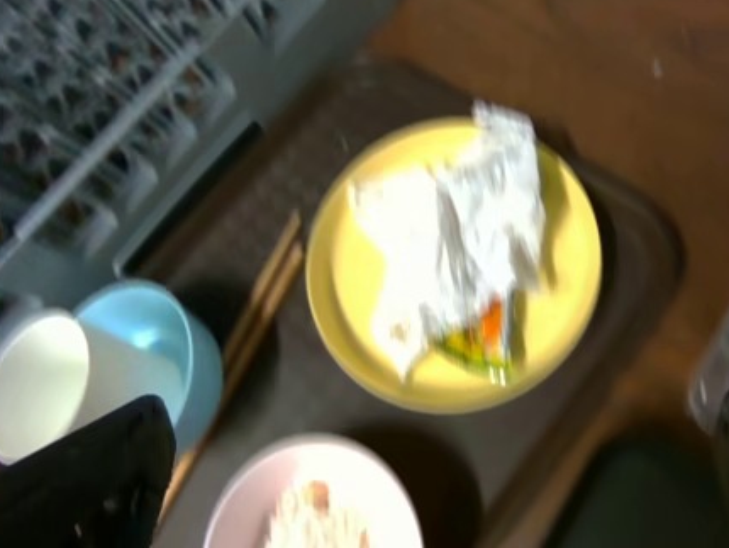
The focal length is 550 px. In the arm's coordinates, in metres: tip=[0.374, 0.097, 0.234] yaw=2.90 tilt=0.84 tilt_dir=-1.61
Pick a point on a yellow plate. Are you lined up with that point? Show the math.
Yellow plate: at (446, 389)
Where the gripper would land if lowered vertically: (523, 459)
Offset right in the picture ≈ -0.042 m
Offset up in the picture ≈ 0.038 m
Picture right, in the arm's axes = (cos(yaw), sin(yaw)) = (cos(2.90), sin(2.90)) = (-0.971, 0.239)
Picture up, in the arm's axes = (-sin(yaw), cos(yaw)) = (-0.239, -0.971)
Move = offset right · picture right + offset up · picture up = -0.042 · (-0.971, 0.239) + 0.038 · (-0.239, -0.971) = (0.032, -0.047) m
New position = tip + move = (0.374, 0.097) + (0.032, -0.047) = (0.406, 0.050) m
Distance to move = √(0.032² + (-0.047)²) = 0.057 m
Lined up (within 0.02 m)? 0.057 ≥ 0.02, so no
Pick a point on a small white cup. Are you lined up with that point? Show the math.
Small white cup: at (70, 372)
Where the gripper would land if lowered vertically: (523, 459)
Offset right in the picture ≈ -0.228 m
Offset up in the picture ≈ 0.039 m
Picture right, in the arm's axes = (cos(yaw), sin(yaw)) = (cos(2.90), sin(2.90)) = (-0.971, 0.239)
Picture up, in the arm's axes = (-sin(yaw), cos(yaw)) = (-0.239, -0.971)
Move = offset right · picture right + offset up · picture up = -0.228 · (-0.971, 0.239) + 0.039 · (-0.239, -0.971) = (0.212, -0.092) m
New position = tip + move = (0.374, 0.097) + (0.212, -0.092) = (0.586, 0.005) m
Distance to move = √(0.212² + (-0.092)²) = 0.231 m
Lined up (within 0.02 m)? 0.231 ≥ 0.02, so no
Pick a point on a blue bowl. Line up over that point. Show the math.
Blue bowl: at (134, 309)
Where the gripper would land if lowered vertically: (523, 459)
Offset right in the picture ≈ -0.245 m
Offset up in the picture ≈ 0.089 m
Picture right, in the arm's axes = (cos(yaw), sin(yaw)) = (cos(2.90), sin(2.90)) = (-0.971, 0.239)
Picture up, in the arm's axes = (-sin(yaw), cos(yaw)) = (-0.239, -0.971)
Move = offset right · picture right + offset up · picture up = -0.245 · (-0.971, 0.239) + 0.089 · (-0.239, -0.971) = (0.217, -0.145) m
New position = tip + move = (0.374, 0.097) + (0.217, -0.145) = (0.591, -0.048) m
Distance to move = √(0.217² + (-0.145)²) = 0.261 m
Lined up to begin with (within 0.02 m)? 0.261 ≥ 0.02, so no
